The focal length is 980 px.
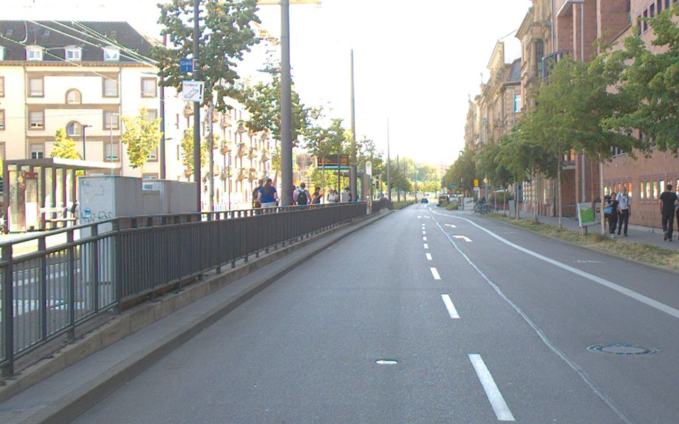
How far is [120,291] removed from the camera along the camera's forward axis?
10352 mm

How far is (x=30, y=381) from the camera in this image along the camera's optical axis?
7521 millimetres

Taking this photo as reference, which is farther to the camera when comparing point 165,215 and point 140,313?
point 165,215

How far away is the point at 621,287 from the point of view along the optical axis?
55.6 feet

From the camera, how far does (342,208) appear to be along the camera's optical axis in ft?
144

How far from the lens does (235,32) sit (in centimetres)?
1841

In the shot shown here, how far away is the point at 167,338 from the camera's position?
10.2 meters

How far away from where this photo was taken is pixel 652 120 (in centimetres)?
2268

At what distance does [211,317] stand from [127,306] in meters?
1.42

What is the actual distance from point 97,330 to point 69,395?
2.18 metres

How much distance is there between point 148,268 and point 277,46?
20.4 meters

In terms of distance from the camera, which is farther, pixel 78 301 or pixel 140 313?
pixel 140 313

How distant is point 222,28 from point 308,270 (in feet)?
17.4

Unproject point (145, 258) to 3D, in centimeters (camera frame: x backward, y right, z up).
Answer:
(-1132, -218, -50)

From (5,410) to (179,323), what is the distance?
4.44 metres

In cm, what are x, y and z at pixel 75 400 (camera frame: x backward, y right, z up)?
(-714, -185, -126)

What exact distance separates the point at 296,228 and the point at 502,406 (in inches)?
766

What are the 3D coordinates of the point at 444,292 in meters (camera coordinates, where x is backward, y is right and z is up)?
(-16.17, 1.74, -1.27)

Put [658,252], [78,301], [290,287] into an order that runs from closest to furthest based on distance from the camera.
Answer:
[78,301] < [290,287] < [658,252]

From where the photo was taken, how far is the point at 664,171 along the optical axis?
3514cm

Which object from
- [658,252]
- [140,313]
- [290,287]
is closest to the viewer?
[140,313]

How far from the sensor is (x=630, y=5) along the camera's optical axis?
132ft

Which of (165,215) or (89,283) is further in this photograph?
(165,215)
